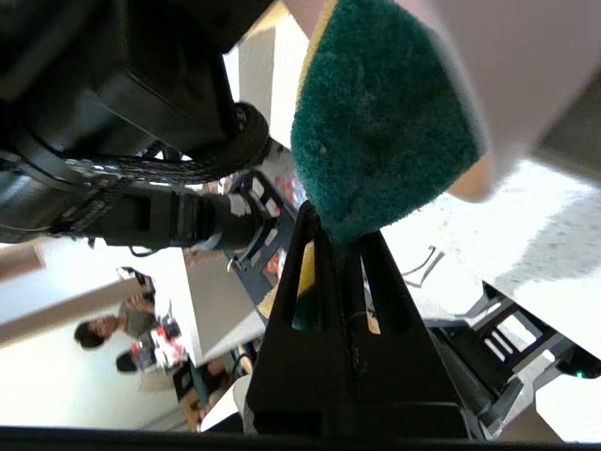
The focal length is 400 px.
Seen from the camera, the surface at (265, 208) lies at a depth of 0.61m.
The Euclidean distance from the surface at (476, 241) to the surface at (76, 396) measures 4.13m.
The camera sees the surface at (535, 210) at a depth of 0.24m.
